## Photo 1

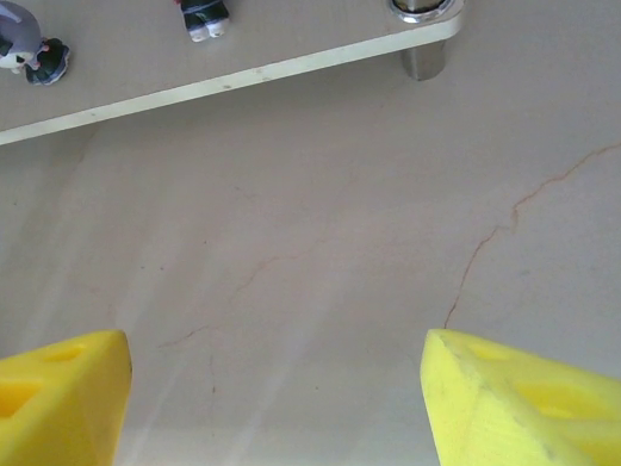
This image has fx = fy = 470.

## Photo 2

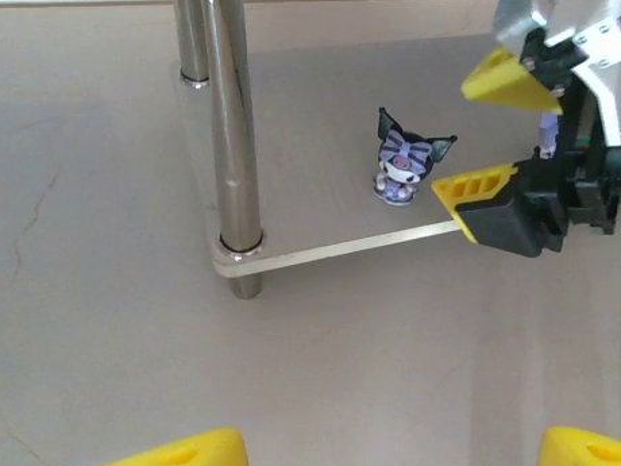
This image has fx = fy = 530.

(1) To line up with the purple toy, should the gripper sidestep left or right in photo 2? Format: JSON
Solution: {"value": "right"}
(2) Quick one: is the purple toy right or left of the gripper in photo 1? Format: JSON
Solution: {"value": "left"}
